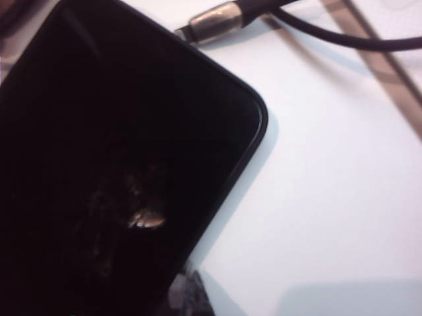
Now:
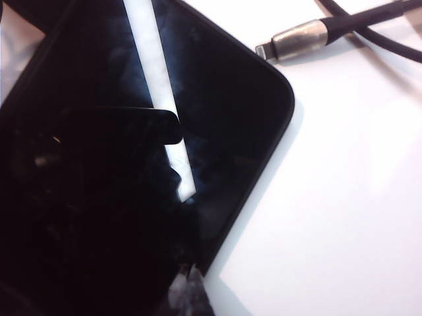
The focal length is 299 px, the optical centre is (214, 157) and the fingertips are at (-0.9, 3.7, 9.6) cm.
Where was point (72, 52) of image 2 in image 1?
out of view
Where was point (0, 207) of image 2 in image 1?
out of view
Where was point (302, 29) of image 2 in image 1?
[218, 11]
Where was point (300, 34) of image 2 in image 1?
[216, 17]
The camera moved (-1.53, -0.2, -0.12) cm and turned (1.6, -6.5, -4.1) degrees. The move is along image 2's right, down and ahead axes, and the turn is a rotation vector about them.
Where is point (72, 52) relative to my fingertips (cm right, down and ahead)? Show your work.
Same point in image 1: out of view, so can't triangulate
Estimated depth ≈ 11.7 cm
Right of the camera = (x - centre x) · depth / focal length = (72 - 214) · 11.7 / 299 = -5.6 cm
Down from the camera = (y - centre y) · depth / focal length = (52 - 157) · 11.7 / 299 = -4.1 cm
Offset = (right, down, depth) - fingertips = (-5.6, -4.1, 11.7) - (-0.9, 3.7, 9.6) = (-4.7, -7.8, 2.1) cm
Is that point where the fingertips would close? no
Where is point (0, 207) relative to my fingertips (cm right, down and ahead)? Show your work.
Same point in image 1: out of view, so can't triangulate
Estimated depth ≈ 11.0 cm
Right of the camera = (x - centre x) · depth / focal length = (0 - 214) · 11.0 / 299 = -7.9 cm
Down from the camera = (y - centre y) · depth / focal length = (207 - 157) · 11.0 / 299 = 1.8 cm
Offset = (right, down, depth) - fingertips = (-7.9, 1.8, 11.0) - (-0.9, 3.7, 9.6) = (-7.0, -1.9, 1.4) cm
Is that point where the fingertips would close? no
